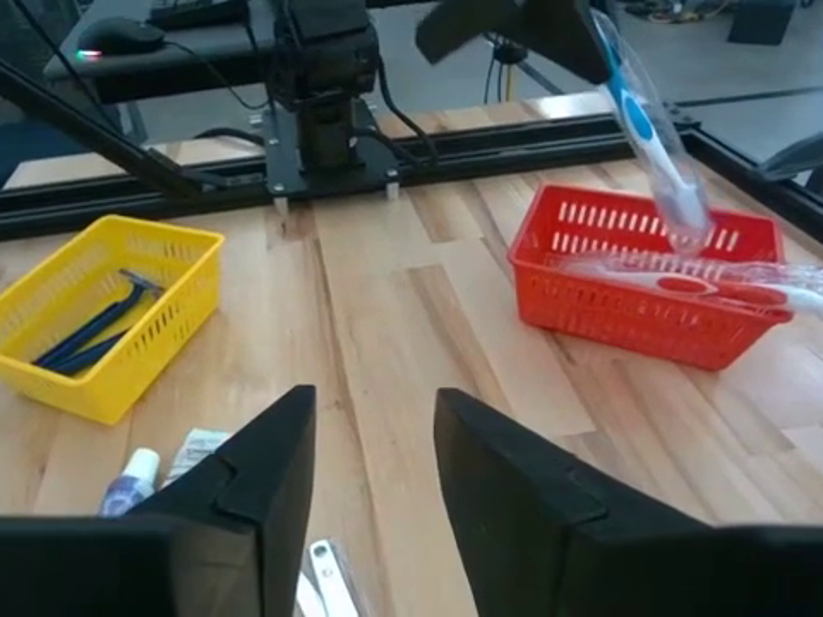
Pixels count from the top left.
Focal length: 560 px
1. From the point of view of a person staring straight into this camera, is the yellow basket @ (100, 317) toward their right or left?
right
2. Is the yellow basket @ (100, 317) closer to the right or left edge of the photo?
left
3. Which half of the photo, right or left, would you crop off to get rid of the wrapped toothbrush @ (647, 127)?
right
